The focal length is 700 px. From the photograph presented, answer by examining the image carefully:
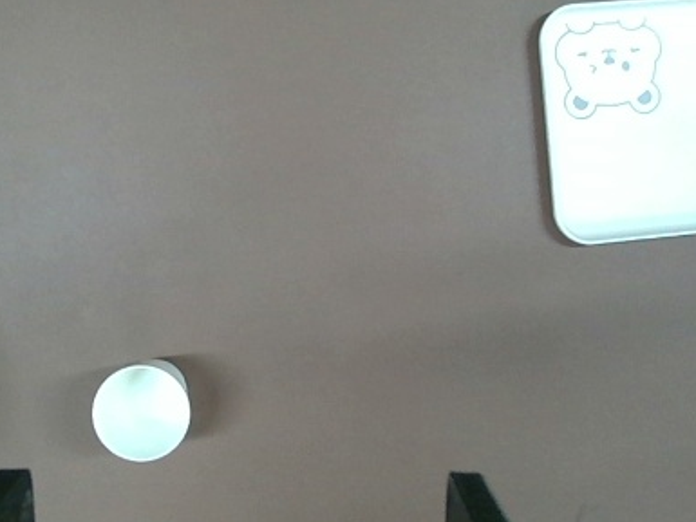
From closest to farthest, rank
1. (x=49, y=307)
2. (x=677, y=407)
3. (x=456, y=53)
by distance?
1. (x=49, y=307)
2. (x=456, y=53)
3. (x=677, y=407)

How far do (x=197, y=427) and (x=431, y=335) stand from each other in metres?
0.230

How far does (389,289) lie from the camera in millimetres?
652

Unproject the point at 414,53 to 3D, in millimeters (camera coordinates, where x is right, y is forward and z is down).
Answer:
(60, 646, -191)

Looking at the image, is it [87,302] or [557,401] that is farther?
[557,401]

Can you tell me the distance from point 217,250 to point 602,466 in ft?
1.367

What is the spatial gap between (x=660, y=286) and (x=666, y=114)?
161 mm

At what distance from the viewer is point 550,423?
67.9cm

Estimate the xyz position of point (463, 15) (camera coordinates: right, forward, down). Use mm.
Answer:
(105, 650, -226)

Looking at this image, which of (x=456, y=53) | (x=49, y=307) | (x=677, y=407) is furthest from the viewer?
(x=677, y=407)

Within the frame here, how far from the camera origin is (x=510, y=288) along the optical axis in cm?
66.8

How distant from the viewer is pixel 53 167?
1.980ft

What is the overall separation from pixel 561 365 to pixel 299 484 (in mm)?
269

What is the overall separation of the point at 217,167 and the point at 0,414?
29.7 centimetres

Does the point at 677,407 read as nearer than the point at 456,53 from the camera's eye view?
No

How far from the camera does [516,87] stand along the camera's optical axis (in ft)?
2.167

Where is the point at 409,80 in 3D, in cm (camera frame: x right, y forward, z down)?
(5.5, 64.6, -16.6)

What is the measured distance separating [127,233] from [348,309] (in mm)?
212

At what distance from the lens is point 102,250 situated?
0.613 metres

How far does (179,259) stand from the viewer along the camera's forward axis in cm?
62.4

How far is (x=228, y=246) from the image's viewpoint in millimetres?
629

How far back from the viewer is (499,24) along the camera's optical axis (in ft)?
2.151

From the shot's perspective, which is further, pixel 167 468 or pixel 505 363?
pixel 505 363
